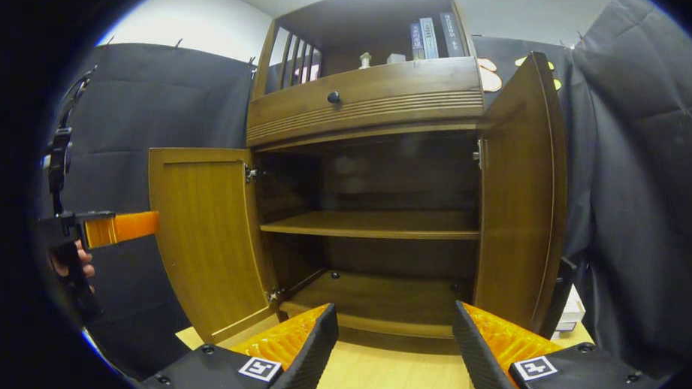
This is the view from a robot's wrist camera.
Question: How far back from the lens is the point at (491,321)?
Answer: 3.7 inches

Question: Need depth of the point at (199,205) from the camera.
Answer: 17.7 inches

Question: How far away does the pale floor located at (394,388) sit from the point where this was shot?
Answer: 13.8 inches

